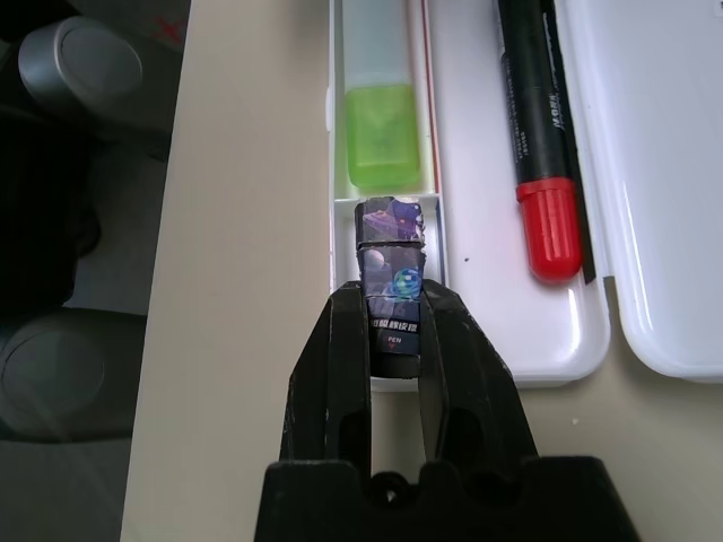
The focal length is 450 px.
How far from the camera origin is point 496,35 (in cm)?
18.0

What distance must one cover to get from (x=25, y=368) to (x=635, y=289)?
12.85 inches

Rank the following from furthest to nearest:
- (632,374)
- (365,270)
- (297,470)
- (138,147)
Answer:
(138,147) > (632,374) > (365,270) > (297,470)

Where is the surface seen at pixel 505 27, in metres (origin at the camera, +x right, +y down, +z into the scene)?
(0.057, -0.092, 0.166)

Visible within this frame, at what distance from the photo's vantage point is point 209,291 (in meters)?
0.171

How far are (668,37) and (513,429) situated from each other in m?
0.134

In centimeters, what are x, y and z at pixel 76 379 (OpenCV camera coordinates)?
(-18.1, 7.2, 28.8)

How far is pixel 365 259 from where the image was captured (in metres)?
0.121

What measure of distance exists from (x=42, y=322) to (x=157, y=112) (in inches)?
7.07

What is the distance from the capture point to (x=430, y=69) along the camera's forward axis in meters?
0.178

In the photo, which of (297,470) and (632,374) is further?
(632,374)

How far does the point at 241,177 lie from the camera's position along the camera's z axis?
181mm

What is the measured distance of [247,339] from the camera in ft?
0.540

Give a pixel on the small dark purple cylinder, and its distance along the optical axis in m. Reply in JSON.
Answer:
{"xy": [390, 272], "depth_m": 0.119}

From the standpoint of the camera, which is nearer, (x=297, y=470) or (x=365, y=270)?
(x=297, y=470)

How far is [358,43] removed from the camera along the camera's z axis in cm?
16.9

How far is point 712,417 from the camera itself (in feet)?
0.455

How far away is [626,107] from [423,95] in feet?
0.237
